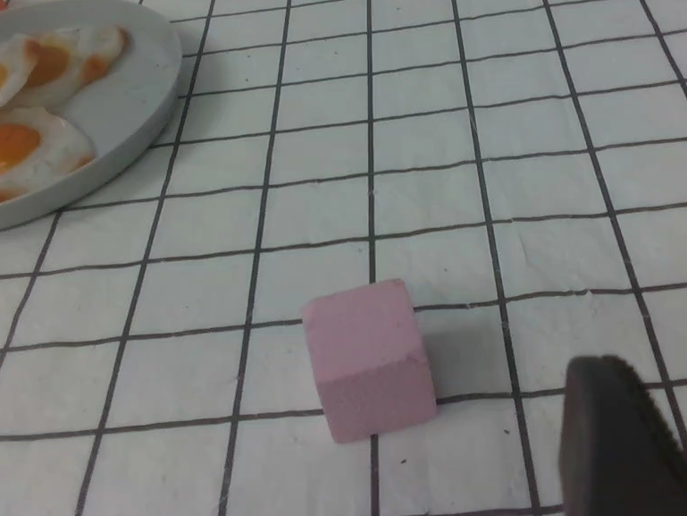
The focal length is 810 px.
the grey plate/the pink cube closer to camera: The pink cube
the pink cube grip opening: 3.5 cm
